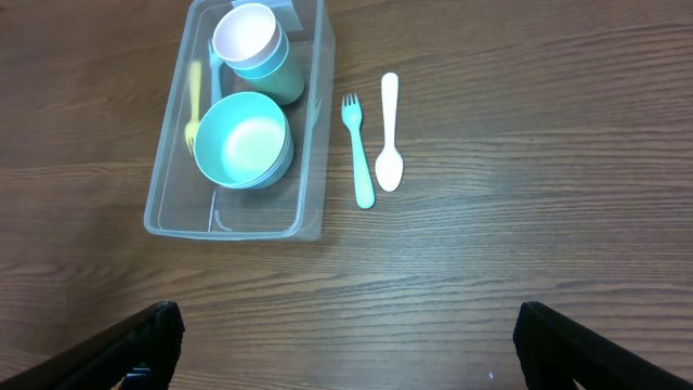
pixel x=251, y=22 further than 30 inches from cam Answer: No.
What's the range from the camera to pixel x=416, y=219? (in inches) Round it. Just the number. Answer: 16
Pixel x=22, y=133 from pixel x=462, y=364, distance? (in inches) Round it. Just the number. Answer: 32
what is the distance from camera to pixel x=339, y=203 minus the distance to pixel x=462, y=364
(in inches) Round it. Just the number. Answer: 3
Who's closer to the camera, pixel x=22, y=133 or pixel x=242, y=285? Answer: pixel x=242, y=285
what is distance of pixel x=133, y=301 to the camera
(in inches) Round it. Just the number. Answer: 18
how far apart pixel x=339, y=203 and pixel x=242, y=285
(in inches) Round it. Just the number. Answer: 6
